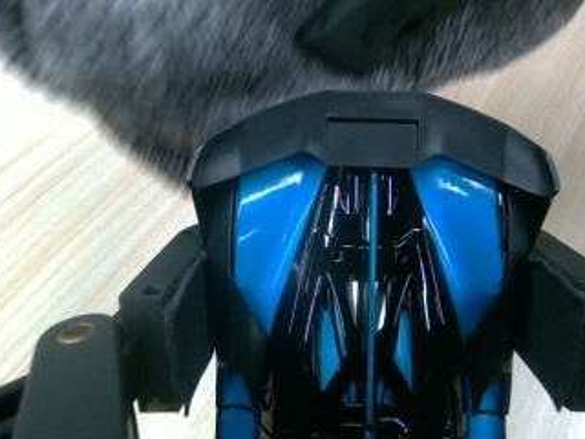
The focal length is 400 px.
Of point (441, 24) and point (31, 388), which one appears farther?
point (441, 24)

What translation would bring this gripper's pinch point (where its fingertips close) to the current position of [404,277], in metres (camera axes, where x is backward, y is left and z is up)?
(0.040, -0.004, -0.003)

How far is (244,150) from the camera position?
7.1cm

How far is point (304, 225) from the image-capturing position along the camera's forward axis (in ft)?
0.243

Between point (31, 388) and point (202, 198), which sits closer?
point (31, 388)

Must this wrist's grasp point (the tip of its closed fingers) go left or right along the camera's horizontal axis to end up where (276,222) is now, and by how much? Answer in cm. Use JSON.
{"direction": "left", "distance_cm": 2.0}

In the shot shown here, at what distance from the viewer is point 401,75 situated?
0.102 meters

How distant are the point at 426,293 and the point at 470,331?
0.44 inches

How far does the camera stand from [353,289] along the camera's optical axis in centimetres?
7.4

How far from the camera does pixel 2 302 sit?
0.599 feet

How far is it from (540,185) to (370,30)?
2.12 inches

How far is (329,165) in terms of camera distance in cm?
7.1

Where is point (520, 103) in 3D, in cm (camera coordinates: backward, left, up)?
(-22.9, -13.7, 7.0)

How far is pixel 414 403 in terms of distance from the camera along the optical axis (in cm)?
7.3

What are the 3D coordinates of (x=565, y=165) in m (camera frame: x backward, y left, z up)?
(-0.214, -0.155, 0.031)

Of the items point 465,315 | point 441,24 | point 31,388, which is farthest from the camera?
point 441,24

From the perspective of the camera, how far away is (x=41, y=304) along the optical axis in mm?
183

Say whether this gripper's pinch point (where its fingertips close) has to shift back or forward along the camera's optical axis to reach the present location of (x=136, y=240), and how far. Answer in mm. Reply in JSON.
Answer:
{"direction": "forward", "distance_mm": 81}

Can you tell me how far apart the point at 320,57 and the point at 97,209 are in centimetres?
14.8

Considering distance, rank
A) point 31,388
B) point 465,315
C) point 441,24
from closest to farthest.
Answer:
point 31,388, point 465,315, point 441,24

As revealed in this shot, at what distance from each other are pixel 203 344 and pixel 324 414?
0.027 metres

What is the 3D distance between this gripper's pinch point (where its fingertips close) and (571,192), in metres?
0.168

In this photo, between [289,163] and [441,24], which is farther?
[441,24]

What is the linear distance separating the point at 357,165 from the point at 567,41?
0.269 meters

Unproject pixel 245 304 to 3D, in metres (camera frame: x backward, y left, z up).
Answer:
(-0.076, 0.009, -0.016)

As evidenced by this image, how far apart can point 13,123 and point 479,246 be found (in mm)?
238

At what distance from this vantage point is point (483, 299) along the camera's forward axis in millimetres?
72
